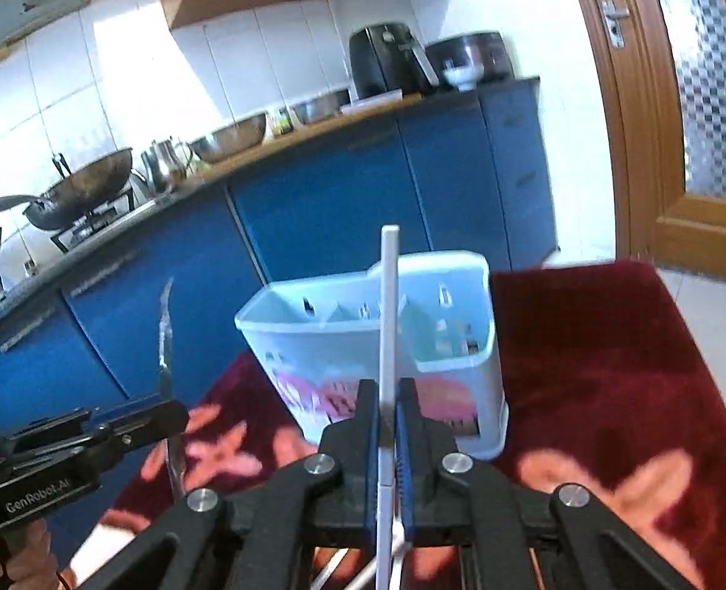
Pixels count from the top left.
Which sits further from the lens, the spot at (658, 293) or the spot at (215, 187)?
spot at (215, 187)

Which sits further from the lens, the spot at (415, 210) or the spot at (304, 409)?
spot at (415, 210)

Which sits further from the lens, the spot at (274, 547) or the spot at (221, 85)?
spot at (221, 85)

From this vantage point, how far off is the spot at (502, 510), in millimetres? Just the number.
62

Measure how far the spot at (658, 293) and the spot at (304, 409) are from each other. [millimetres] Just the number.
409

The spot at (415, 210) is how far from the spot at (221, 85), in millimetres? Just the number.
780

